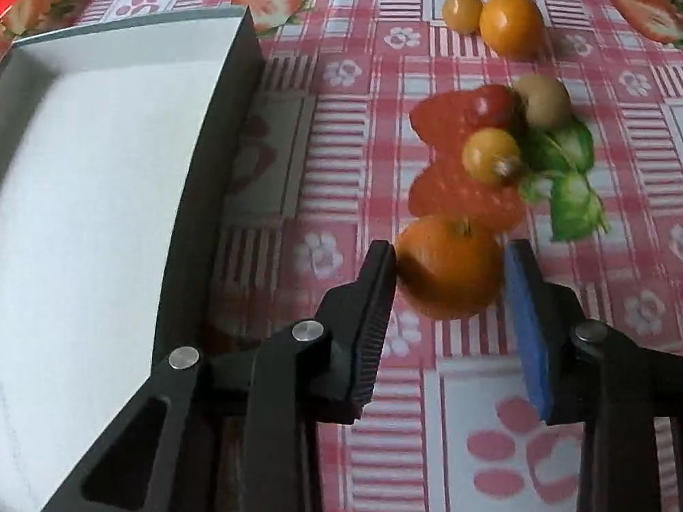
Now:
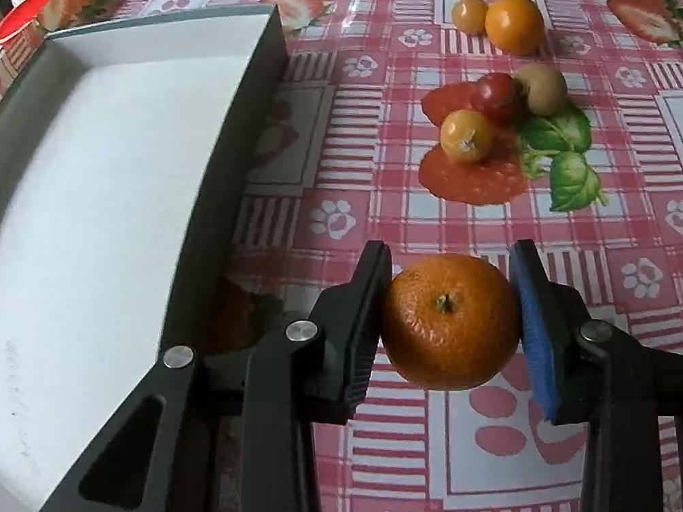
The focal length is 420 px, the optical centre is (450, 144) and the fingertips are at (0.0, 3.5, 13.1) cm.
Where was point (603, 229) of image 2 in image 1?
[606, 260]
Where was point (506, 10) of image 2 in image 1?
[503, 9]
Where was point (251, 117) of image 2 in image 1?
[226, 132]
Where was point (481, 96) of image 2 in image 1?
[475, 110]
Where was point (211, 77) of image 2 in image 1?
[182, 88]
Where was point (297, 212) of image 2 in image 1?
[279, 246]
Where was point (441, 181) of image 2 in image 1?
[433, 210]
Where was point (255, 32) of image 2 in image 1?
[226, 37]
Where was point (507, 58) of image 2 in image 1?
[503, 62]
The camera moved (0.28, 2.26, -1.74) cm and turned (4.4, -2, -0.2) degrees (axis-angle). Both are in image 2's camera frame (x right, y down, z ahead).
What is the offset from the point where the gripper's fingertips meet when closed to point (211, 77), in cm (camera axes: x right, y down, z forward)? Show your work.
In image 1: (182, 88)
Lens distortion: large, but it mostly cancels out here
Corrected for the turn = (182, 88) rotated by (-4.4, 2, 0.2) degrees = (204, 121)
Shift in y = 121 - 77 = 44 px
Pixels from centre = 121 - 144 = -23 px
Depth = (focal length * move down - pixels from centre * move ahead) / shift = (420 * 2.26 - (-23) * (-1.74)) / 44 = (949.2 - 40.02) / 44 = 909.18 / 44 = 20.7 cm
Right of the camera ~ -13.5 cm
Down from the camera ~ -3.7 cm
From the fingertips = (right, down, depth) - fingertips = (-13.5, -3.7, 20.7) - (0.0, 3.5, 13.1) = (-13.5, -7.2, 7.6) cm
Would closing now pinch that exact spot? no
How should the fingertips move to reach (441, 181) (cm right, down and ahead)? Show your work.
In image 1: (433, 210)
Lens distortion: small
Corrected for the turn = (433, 210) rotated by (-4.4, 2, 0.2) degrees = (447, 243)
Shift in y = 243 - 181 = 62 px
Pixels from centre = 243 - 144 = 99 px
Depth = (focal length * move down - pixels from centre * move ahead) / shift = (420 * 2.26 - 99 * (-1.74)) / 62 = (949.2 - (-172.26)) / 62 = 1121.46 / 62 = 18.1 cm
Right of the camera = (x - centre x) * depth / focal length = (441 - 450) * 18.1 / 420 = -0.4 cm
Down from the camera = (y - centre y) * depth / focal length = (181 - 144) * 18.1 / 420 = 1.6 cm
From the fingertips = (right, down, depth) - fingertips = (-0.4, 1.6, 18.1) - (0.0, 3.5, 13.1) = (-0.4, -1.9, 5.0) cm
Would closing now pinch that exact spot? no
